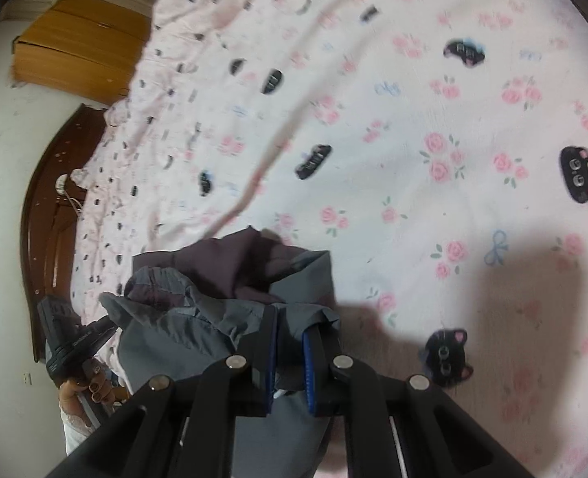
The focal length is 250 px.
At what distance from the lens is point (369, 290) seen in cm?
13.7

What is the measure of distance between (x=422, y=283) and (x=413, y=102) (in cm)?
11.3

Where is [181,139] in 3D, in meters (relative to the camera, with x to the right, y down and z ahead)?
(-0.199, -0.179, 0.386)

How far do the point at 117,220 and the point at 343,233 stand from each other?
0.778 m

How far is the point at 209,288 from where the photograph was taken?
0.549 feet

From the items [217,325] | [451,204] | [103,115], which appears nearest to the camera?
[451,204]

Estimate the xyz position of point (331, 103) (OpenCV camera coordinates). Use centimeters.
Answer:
(3.0, -10.6, 17.3)

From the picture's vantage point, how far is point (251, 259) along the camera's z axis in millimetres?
170

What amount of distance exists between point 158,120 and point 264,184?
60.6 centimetres

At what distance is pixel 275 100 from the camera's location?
22.1 centimetres

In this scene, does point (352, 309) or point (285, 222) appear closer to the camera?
point (352, 309)

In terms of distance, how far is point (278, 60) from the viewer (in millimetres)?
232

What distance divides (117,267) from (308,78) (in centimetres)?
68.6

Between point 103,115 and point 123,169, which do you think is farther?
point 103,115

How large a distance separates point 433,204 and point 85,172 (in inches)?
68.65

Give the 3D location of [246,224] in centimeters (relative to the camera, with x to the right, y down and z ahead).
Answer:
(-4.1, -1.3, 21.6)

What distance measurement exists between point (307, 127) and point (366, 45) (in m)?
0.093

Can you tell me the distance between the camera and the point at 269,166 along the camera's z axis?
0.209 metres

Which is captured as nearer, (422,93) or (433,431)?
(433,431)

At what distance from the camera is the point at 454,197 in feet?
0.367

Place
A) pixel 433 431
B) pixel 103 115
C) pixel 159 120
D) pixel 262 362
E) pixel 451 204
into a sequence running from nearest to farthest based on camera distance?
pixel 433 431 → pixel 262 362 → pixel 451 204 → pixel 159 120 → pixel 103 115

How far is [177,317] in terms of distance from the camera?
155 millimetres

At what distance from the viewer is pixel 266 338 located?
9.1cm
